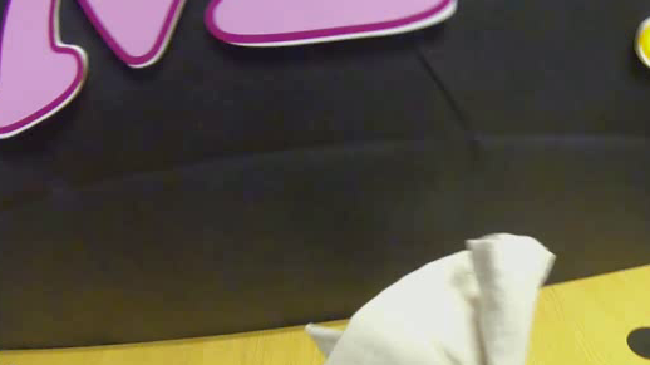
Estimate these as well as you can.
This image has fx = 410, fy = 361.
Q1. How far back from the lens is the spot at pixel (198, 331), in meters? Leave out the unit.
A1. 0.394

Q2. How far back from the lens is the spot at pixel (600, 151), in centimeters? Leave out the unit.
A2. 25.6

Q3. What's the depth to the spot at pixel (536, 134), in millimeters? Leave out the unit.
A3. 254

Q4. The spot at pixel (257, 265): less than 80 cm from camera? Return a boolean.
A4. true

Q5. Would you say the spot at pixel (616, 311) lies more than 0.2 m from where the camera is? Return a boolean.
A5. true

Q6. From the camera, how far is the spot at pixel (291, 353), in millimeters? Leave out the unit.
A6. 366

